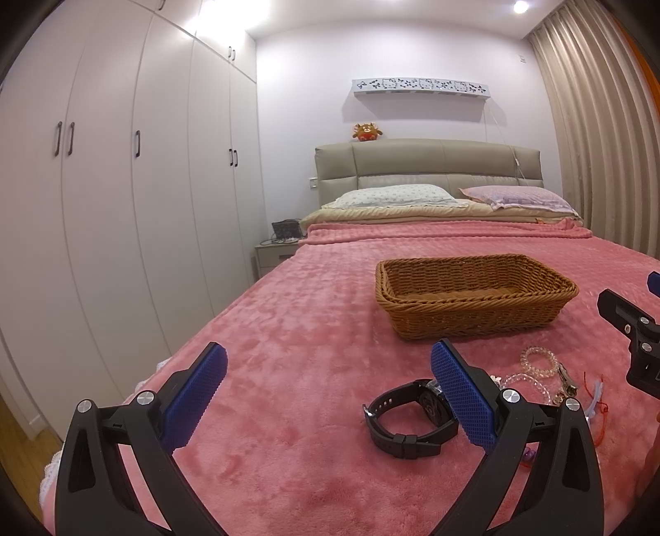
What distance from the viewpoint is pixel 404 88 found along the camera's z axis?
154.9 cm

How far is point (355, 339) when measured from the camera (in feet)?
1.005

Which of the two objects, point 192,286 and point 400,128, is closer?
point 192,286

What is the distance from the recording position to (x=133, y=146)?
72.1 cm

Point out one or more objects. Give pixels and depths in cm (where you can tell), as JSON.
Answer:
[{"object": "wardrobes", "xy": [103, 186]}, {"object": "clear bead bracelet", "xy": [538, 361]}, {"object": "empty brown wicker basket", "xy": [474, 318], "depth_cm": 25.5}, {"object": "black watch", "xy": [406, 421], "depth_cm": 17.3}, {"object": "pink blanket", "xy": [289, 330], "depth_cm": 34.5}]

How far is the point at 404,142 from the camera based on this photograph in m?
1.634

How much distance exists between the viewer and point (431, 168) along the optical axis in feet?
5.293

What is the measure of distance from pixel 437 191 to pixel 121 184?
150.0 cm

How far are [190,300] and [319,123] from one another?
165.5cm

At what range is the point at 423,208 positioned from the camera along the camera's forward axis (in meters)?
1.176

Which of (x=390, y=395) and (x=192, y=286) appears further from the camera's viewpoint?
(x=192, y=286)

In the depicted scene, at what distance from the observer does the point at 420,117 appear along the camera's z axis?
1678mm

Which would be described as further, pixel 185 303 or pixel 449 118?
pixel 449 118

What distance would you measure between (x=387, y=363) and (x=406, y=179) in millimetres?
1656

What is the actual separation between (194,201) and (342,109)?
1.395m

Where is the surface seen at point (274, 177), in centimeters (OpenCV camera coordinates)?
(-47.1, -81.2, 202.4)

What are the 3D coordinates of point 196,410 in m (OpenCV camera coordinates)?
(-0.049, 0.050, 0.073)

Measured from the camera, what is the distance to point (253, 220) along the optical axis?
6.218 feet
